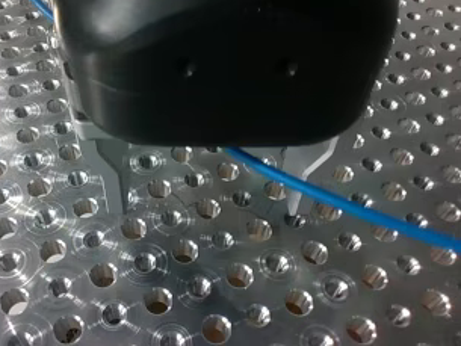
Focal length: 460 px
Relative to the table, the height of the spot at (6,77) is 0.000 m.
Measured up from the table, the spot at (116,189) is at 0.017 m.
